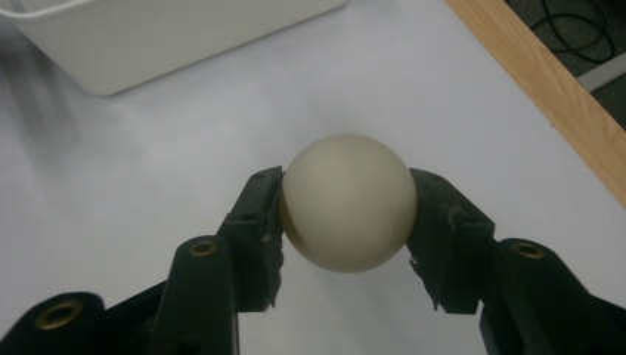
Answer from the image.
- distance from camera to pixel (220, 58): 30 cm
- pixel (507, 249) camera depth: 7 cm
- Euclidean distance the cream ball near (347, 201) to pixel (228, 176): 20 cm
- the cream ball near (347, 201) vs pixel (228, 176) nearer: the cream ball near (347, 201)
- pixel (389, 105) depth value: 31 cm
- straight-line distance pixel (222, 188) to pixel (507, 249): 22 cm
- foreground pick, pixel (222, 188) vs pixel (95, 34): pixel (95, 34)
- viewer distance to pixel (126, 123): 27 cm
